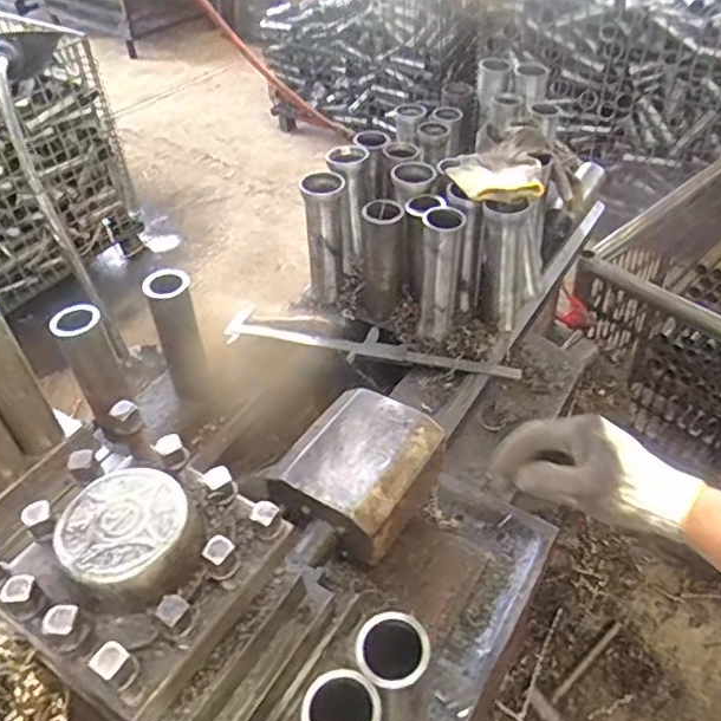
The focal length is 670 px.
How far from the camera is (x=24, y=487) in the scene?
2.222ft

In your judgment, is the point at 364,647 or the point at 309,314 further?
the point at 309,314

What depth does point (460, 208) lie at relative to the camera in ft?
2.71

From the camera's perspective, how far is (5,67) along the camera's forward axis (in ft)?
2.66

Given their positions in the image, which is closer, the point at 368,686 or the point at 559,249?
the point at 368,686

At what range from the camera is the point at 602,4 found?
1.98m

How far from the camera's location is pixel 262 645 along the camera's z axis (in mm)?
523

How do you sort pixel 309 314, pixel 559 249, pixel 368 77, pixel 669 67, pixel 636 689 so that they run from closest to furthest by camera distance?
pixel 309 314, pixel 559 249, pixel 636 689, pixel 669 67, pixel 368 77

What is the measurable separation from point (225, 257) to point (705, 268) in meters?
1.48

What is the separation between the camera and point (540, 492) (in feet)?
1.71

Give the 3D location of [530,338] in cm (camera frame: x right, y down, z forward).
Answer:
(25.3, -3.3, 99.2)

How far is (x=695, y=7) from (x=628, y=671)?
6.202 ft

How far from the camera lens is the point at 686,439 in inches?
62.70

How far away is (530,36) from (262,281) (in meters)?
1.19

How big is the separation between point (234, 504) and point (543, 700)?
44.05 inches

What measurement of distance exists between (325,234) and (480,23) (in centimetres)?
180.0

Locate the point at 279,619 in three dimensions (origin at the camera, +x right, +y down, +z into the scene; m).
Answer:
(-0.062, 0.201, 0.537)

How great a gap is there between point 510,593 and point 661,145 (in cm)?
179.3

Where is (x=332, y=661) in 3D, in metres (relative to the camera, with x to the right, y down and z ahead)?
(-0.022, 0.245, 0.565)

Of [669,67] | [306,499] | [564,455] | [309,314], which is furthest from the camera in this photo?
[669,67]

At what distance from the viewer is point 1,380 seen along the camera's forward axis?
0.63m

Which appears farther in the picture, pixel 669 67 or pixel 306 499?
pixel 669 67

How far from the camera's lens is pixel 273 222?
2826mm
